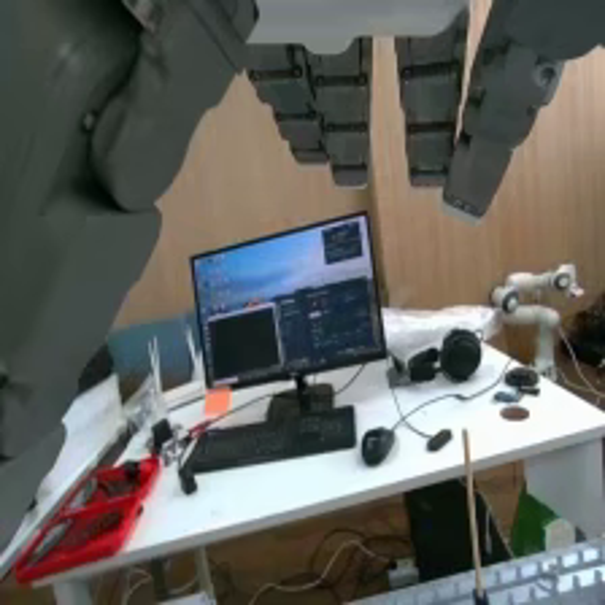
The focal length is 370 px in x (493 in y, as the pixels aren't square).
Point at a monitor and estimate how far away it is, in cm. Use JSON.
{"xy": [306, 301], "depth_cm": 107.6}
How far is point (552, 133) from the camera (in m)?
2.647
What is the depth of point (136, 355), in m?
2.492
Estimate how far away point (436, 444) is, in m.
0.790
